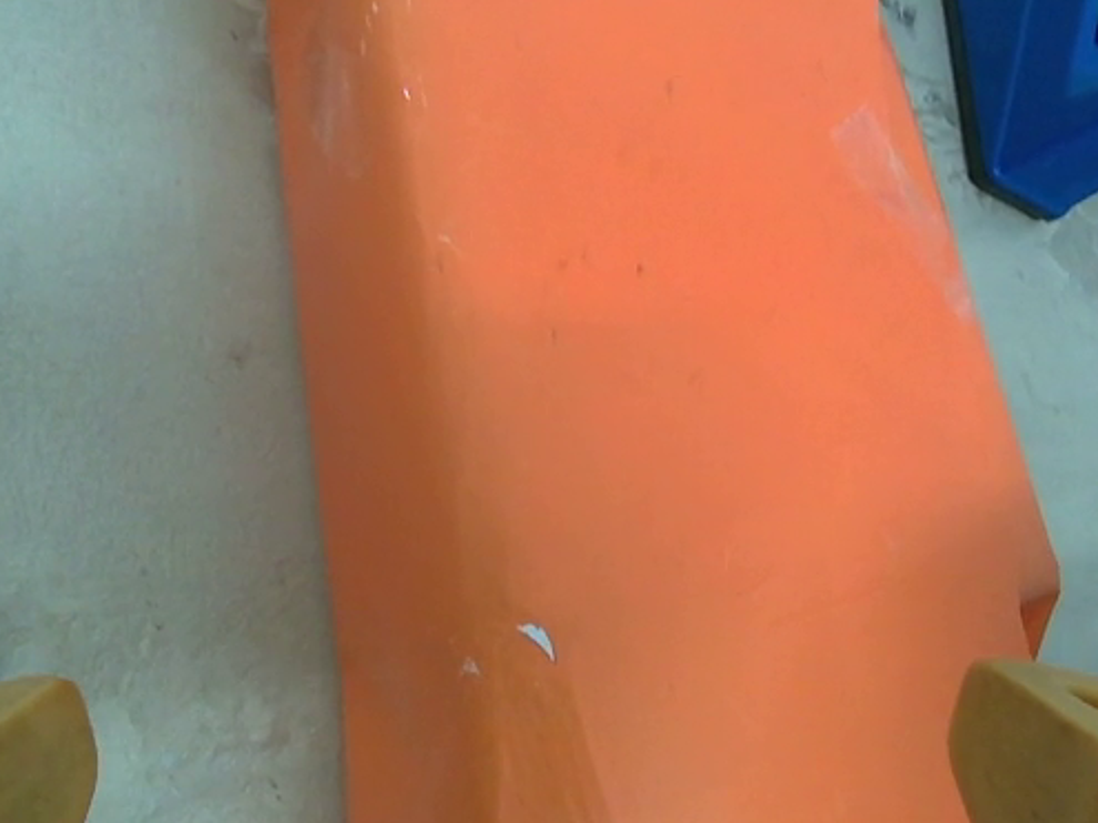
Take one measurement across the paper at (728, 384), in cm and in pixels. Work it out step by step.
Physical span ≈ 15.9 cm
Opposite edges: (311, 423), (989, 360)
Span in pixels = √((989 - 311)² + (423 - 360)²) = 681 px
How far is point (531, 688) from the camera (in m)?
0.129
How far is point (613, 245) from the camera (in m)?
0.157
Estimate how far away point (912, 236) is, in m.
0.205
